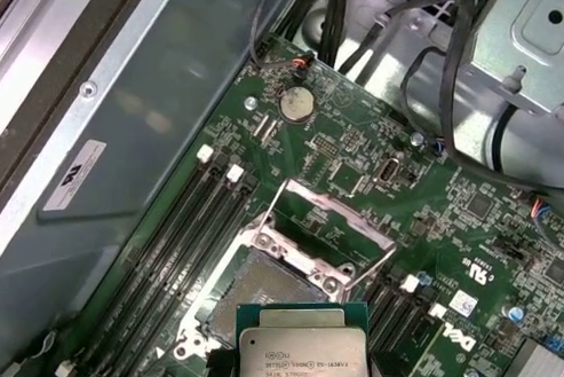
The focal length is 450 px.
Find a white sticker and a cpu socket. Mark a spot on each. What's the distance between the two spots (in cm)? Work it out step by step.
White sticker: pixel (77, 175), depth ≈ 16.5 cm
Cpu socket: pixel (298, 260), depth ≈ 26.0 cm
Gap across the image ≈ 10.0 cm
Depth gap = 26.0 - 16.5 = 9.5 cm
Total distance = √(gap across the image² + depth gap²) = √(10.0² + 9.5²) = 13.8 cm
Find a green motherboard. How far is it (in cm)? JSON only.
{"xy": [477, 236], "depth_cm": 26.4}
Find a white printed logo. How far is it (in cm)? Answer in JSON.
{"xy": [460, 336], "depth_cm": 26.2}
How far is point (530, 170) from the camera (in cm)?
27.8
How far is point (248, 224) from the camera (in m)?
0.269
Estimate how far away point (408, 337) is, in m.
0.257
